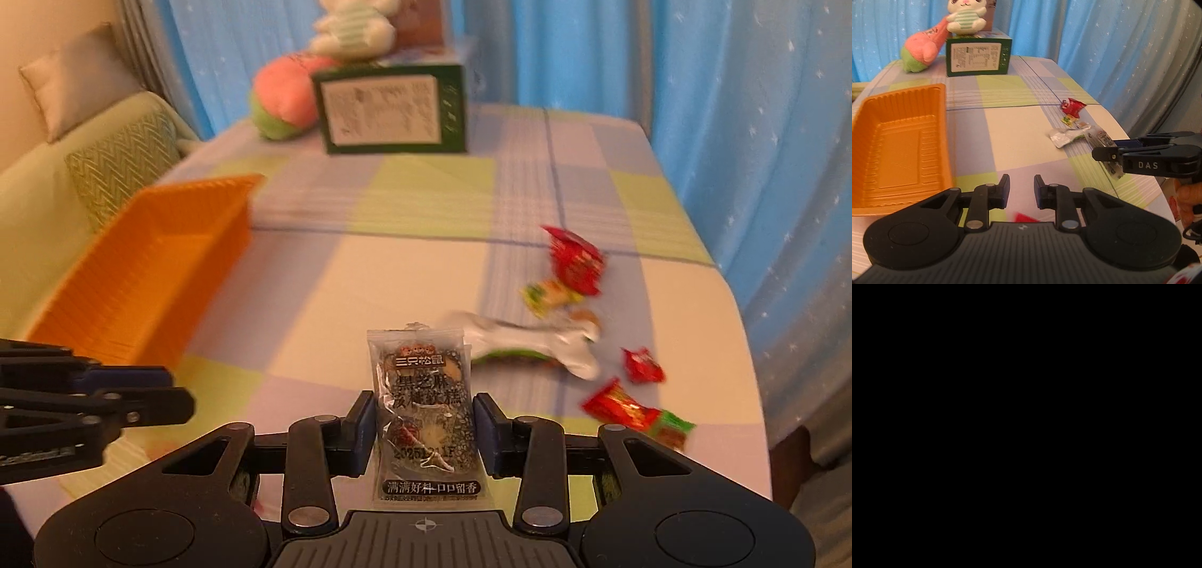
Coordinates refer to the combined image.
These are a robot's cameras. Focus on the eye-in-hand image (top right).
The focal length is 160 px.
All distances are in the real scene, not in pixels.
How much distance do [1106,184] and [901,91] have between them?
470mm

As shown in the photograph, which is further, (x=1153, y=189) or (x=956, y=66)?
(x=956, y=66)

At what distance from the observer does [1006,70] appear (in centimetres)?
50.9

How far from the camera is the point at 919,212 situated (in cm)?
6.0

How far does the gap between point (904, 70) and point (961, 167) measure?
0.463 meters

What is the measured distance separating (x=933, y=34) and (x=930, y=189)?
1.719 feet

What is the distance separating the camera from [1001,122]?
0.355 meters

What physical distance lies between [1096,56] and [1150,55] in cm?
41.8

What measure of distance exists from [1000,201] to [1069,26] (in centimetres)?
86.5

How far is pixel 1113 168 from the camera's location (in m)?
0.196

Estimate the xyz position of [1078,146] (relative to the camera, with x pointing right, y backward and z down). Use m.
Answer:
(0.124, -0.352, 0.017)

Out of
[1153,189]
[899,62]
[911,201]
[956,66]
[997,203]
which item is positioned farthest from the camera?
[899,62]

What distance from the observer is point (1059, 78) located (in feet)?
1.928

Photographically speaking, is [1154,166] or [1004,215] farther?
[1004,215]

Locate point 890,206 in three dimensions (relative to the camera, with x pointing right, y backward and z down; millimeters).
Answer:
(-210, -178, 107)

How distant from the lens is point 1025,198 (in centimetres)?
24.8

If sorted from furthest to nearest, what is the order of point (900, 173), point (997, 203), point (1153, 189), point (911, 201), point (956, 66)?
point (956, 66) → point (1153, 189) → point (900, 173) → point (911, 201) → point (997, 203)

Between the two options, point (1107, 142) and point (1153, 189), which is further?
point (1153, 189)

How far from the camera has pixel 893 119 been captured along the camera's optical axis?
28.8cm

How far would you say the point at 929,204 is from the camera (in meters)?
0.075

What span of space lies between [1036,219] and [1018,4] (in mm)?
824

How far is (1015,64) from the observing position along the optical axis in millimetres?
598

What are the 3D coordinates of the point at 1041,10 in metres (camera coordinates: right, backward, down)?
(0.092, -0.620, -0.634)
